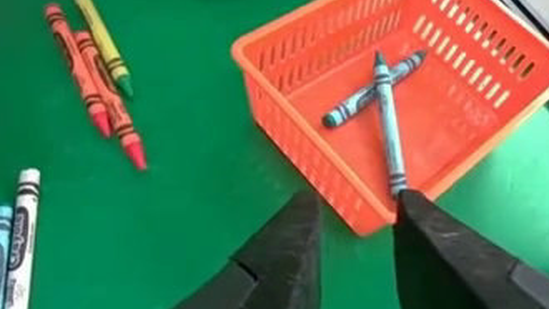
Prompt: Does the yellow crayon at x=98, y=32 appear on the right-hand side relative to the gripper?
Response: No

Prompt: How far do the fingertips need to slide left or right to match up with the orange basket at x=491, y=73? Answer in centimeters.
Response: 9.4 centimeters to the right, approximately.

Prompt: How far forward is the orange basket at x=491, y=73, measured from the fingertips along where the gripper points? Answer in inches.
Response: Approx. 8.6 inches.

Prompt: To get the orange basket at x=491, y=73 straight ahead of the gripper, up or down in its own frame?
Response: Shift down.

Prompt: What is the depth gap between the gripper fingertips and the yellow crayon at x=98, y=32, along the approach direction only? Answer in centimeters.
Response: 20.2 centimeters in the pointing direction.

